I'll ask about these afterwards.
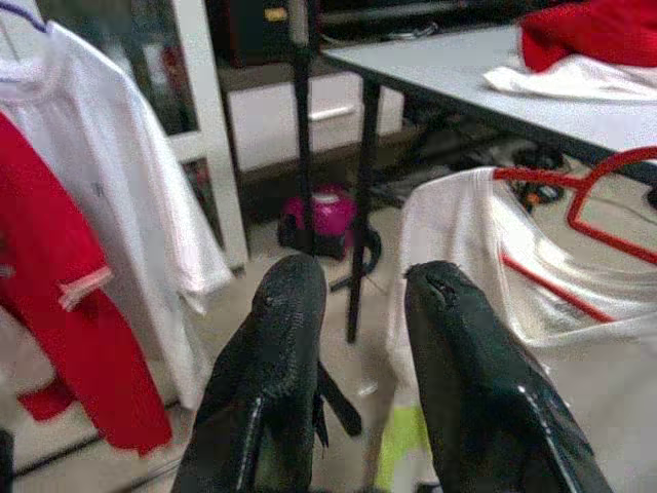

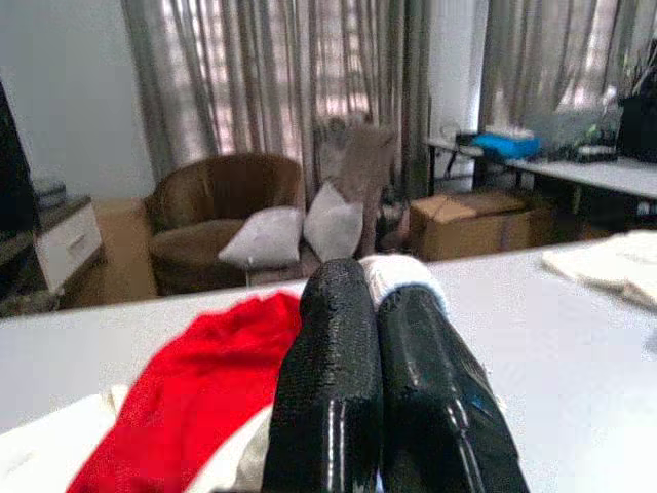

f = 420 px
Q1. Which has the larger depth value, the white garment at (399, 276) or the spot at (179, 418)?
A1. spot at (179, 418)

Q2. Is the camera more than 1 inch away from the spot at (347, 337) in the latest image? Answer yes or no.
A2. yes

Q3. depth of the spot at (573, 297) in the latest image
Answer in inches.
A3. 23.6

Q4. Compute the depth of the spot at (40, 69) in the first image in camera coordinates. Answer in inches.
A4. 15.2

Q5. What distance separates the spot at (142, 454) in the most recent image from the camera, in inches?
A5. 12.4

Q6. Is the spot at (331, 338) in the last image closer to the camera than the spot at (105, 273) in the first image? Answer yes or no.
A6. yes

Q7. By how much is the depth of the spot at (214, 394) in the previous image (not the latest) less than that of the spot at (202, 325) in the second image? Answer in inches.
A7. 15.8

